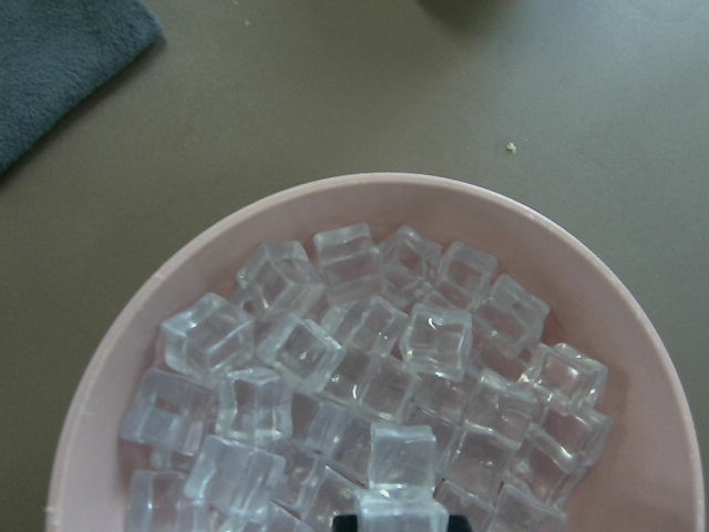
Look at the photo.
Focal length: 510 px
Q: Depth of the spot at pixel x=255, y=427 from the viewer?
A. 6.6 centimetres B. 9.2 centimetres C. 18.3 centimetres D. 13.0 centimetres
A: C. 18.3 centimetres
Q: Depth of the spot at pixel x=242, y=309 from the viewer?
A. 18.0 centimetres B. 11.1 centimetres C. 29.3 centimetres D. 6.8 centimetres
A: A. 18.0 centimetres
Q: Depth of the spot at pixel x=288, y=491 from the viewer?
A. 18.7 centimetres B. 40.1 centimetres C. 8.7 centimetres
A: A. 18.7 centimetres
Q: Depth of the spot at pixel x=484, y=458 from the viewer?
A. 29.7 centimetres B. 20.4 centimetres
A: B. 20.4 centimetres
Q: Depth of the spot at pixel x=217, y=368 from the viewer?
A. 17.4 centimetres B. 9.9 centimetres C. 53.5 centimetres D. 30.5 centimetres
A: A. 17.4 centimetres
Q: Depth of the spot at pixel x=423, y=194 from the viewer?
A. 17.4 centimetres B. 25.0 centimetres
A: A. 17.4 centimetres
